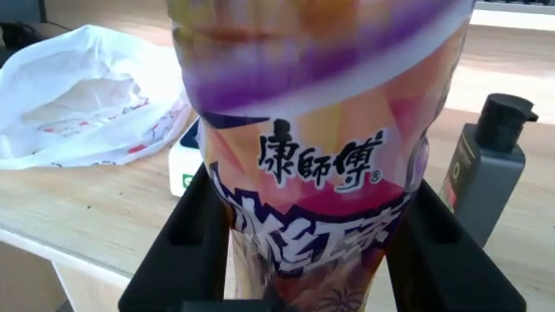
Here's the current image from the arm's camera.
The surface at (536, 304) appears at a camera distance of 25.4 cm.
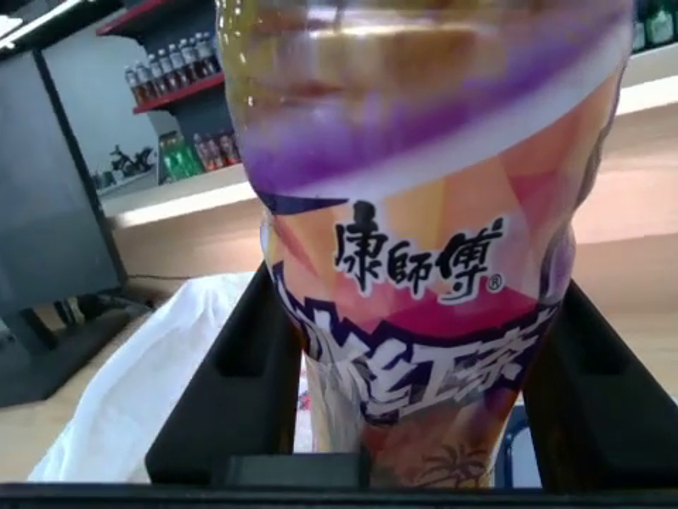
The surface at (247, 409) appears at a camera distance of 7.5 cm.
